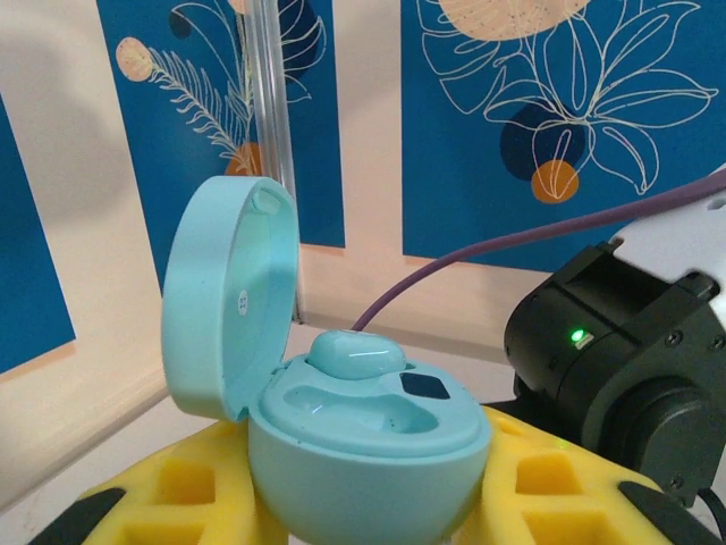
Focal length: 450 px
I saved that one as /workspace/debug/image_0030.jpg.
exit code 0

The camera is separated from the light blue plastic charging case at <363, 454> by six centimetres.
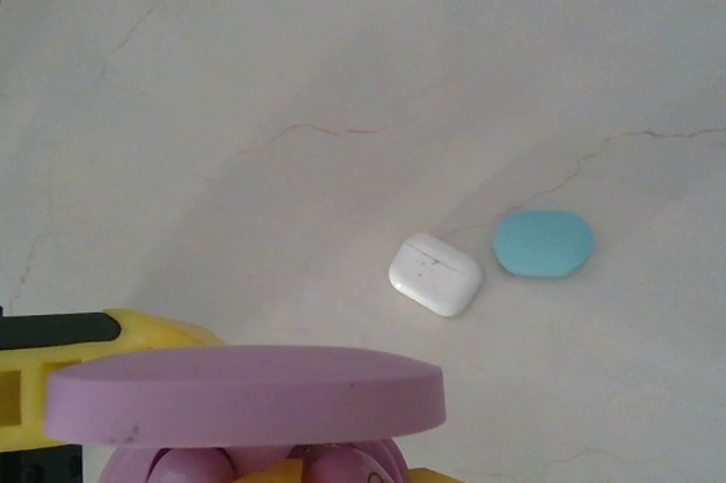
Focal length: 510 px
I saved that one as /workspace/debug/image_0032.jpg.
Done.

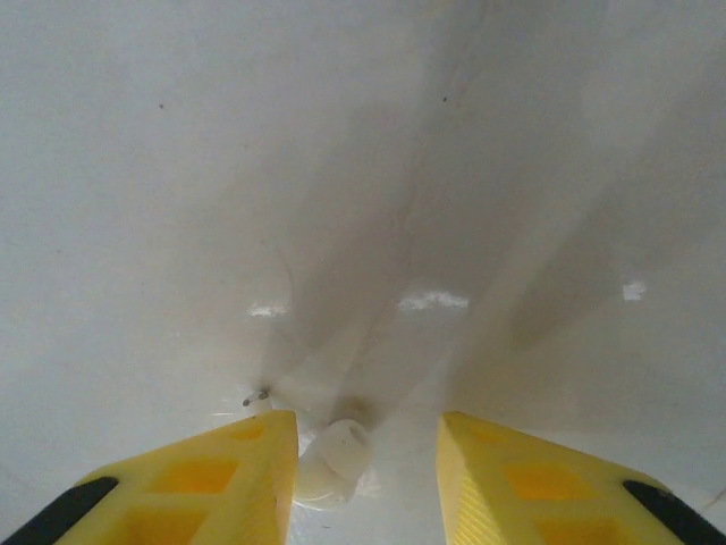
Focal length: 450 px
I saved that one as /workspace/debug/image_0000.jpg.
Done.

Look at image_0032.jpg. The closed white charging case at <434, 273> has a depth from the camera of thirty-four centimetres.
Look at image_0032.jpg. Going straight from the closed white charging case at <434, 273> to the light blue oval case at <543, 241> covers seven centimetres.
